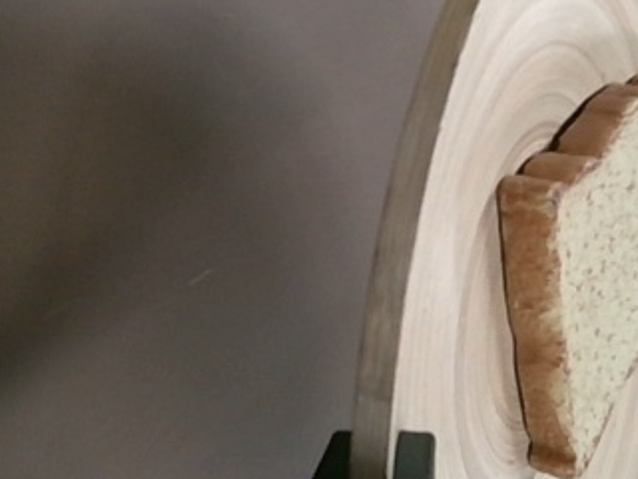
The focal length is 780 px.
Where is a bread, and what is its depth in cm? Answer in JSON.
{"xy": [603, 210], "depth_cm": 24.8}
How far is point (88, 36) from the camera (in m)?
0.23
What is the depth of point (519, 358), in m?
0.24
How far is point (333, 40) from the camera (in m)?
0.37
